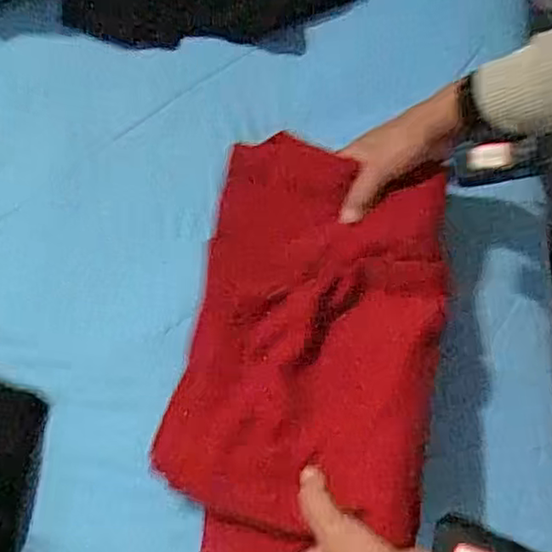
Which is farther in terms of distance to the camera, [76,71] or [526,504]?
[76,71]

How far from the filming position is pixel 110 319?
0.713 m

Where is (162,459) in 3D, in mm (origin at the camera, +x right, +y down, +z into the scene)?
(-95, 154, 546)

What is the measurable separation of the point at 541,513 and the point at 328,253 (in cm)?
32.8

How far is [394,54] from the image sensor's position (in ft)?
2.512

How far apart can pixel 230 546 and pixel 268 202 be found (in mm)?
313

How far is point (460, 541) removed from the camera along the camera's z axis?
0.422 meters

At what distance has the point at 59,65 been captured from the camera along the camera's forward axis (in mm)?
764

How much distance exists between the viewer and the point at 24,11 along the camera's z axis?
0.752 metres

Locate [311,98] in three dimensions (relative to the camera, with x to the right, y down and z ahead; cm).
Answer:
(4.5, -22.7, 81.1)

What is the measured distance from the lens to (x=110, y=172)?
76.7 cm

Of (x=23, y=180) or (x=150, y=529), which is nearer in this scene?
(x=150, y=529)

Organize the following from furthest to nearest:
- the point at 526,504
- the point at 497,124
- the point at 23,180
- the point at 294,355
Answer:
the point at 23,180
the point at 526,504
the point at 294,355
the point at 497,124

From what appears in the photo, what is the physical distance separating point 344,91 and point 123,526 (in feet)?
1.825

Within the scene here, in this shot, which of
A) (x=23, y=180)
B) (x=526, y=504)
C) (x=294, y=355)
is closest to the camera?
(x=294, y=355)

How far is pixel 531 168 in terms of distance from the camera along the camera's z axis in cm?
54.0

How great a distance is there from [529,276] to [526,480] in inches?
8.16

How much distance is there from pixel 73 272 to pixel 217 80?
0.963ft

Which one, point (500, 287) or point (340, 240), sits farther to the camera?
point (500, 287)

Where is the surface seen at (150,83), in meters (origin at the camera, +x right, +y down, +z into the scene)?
(-0.155, -0.237, 0.775)

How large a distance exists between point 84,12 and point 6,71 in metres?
0.148

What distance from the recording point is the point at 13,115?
2.474 ft

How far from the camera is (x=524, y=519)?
0.650 meters
